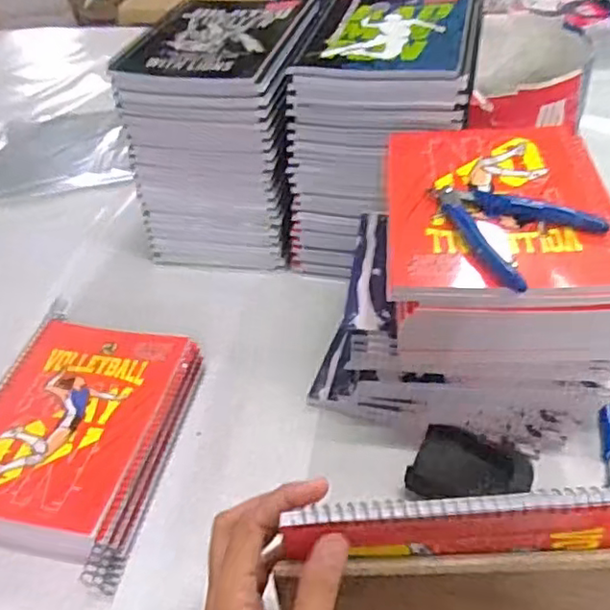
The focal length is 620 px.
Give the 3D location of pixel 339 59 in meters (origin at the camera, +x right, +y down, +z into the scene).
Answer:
(0.030, -0.215, 0.547)

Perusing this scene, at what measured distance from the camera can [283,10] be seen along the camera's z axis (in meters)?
0.633

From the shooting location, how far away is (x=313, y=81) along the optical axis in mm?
541

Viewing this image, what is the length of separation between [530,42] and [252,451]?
2.028 feet

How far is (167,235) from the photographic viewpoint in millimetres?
679

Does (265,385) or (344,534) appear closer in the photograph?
(344,534)

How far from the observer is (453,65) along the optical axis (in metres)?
0.521

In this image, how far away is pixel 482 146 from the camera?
50.9cm

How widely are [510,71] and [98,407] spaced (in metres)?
0.673

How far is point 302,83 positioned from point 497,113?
0.273 metres

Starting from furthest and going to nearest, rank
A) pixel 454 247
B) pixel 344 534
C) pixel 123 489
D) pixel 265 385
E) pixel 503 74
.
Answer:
pixel 503 74 → pixel 265 385 → pixel 123 489 → pixel 454 247 → pixel 344 534

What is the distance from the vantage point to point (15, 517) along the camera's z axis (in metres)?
0.449

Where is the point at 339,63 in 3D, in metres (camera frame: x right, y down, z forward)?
(0.030, -0.207, 0.536)

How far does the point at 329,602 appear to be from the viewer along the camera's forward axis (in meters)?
0.300

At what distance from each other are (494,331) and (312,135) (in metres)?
0.254

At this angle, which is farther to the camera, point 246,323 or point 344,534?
point 246,323

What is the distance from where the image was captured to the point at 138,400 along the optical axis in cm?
51.7

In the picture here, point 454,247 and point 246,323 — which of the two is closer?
point 454,247

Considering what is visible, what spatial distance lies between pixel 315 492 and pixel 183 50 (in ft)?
1.442

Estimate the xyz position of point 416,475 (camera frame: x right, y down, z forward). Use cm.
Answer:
(8.4, 12.9, 47.2)

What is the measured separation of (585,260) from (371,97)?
0.238m

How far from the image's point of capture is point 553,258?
408mm

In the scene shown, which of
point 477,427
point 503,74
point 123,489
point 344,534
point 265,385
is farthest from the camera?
point 503,74
